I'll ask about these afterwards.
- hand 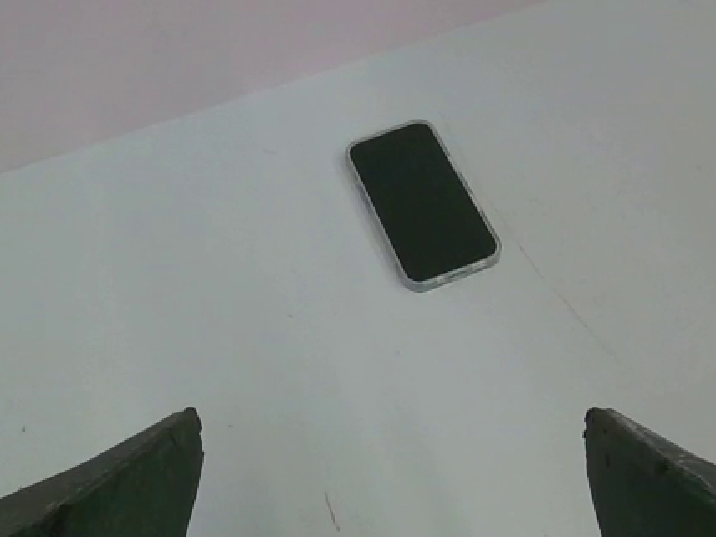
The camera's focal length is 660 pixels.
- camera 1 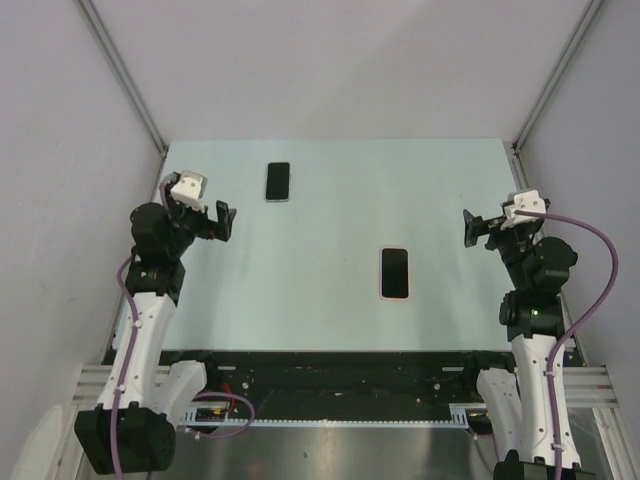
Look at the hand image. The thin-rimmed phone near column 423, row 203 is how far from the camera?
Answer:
Measured from the camera, the thin-rimmed phone near column 423, row 203 is 19.5 inches away.
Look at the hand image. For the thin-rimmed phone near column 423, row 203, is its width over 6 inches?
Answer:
No.
